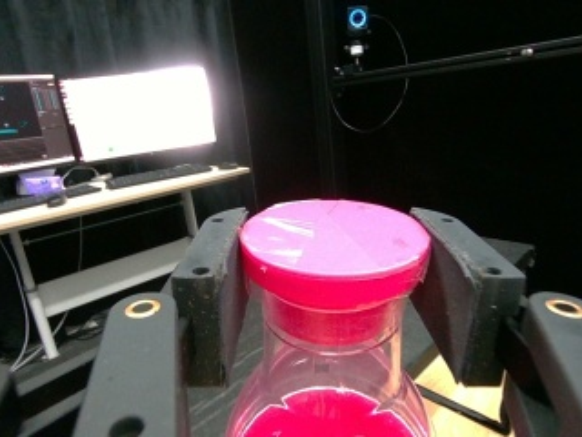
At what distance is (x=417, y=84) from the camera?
128.4 cm

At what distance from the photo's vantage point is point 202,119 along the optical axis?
6.129ft

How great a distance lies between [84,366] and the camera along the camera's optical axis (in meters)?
0.067

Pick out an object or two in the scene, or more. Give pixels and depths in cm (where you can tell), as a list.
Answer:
- blue ring light (359,20)
- black horizontal rail (504,57): 103.4 cm

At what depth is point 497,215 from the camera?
47.01 inches

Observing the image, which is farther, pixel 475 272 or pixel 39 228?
pixel 39 228

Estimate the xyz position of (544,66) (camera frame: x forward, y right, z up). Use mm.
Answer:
(1017, 658, 393)

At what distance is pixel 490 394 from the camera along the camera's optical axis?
492mm

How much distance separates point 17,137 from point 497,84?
1.671 m

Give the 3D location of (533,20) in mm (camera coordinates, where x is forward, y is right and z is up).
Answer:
(1027, 636, 516)

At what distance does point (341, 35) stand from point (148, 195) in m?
0.926

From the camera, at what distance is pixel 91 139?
166.8cm

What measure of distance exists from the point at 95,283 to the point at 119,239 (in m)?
0.244

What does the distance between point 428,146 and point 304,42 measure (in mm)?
597

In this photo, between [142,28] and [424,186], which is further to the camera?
[142,28]

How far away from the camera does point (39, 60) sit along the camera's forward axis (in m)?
1.690

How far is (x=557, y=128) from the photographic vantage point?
1.028m

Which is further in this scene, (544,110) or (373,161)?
(373,161)
